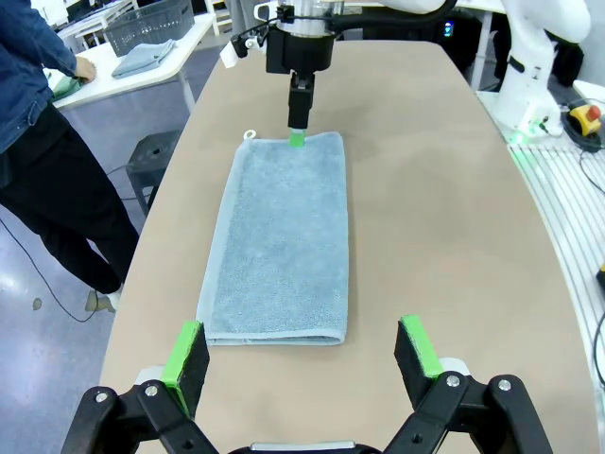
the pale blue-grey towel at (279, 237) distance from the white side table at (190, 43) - 90.4 cm
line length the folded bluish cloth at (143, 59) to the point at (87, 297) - 119.4 cm
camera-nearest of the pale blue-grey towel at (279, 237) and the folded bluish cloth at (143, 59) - The pale blue-grey towel
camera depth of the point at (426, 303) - 37.1 cm
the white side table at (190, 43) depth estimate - 98.3 cm
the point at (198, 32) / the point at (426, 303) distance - 117.0 cm
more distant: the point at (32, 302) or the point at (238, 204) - The point at (32, 302)
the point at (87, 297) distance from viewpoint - 145.7 cm
